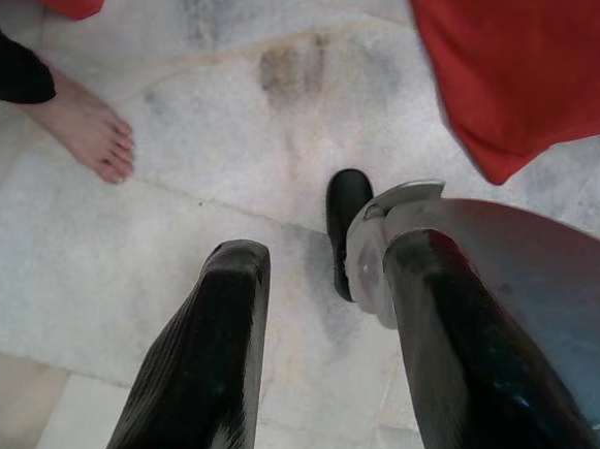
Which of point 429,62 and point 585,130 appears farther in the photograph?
point 429,62

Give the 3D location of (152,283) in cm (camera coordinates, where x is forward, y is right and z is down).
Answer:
(63.7, -22.6, 9.0)

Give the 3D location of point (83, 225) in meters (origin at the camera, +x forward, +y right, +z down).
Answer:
(0.630, -0.329, 0.002)

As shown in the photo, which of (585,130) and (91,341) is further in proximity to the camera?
(91,341)

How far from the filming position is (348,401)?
65.0 centimetres

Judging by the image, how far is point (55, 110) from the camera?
56.0 cm

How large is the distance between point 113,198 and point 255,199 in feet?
0.704

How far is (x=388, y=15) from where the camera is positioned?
59.6 cm

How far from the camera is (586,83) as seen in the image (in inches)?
17.77

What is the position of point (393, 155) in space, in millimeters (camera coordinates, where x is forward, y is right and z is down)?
(616, 138, -101)

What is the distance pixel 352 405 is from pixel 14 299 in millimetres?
549

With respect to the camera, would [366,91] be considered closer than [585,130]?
No

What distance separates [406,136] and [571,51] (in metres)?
0.221

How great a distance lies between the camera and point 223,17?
1.965ft

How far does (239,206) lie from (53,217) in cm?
28.3

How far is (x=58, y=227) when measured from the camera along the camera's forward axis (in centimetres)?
63.1

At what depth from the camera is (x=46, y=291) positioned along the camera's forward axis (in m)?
0.638

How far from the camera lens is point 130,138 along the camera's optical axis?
0.615 meters

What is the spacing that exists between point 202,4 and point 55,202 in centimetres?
36.5

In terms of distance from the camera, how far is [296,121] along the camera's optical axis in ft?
2.010

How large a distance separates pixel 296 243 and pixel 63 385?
0.432 meters
